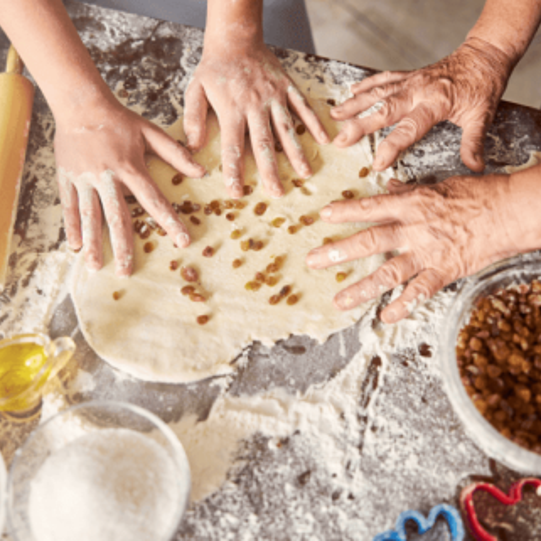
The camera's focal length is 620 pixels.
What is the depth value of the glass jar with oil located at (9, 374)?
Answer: 56.1 cm
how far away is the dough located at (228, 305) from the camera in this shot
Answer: 59.7 cm
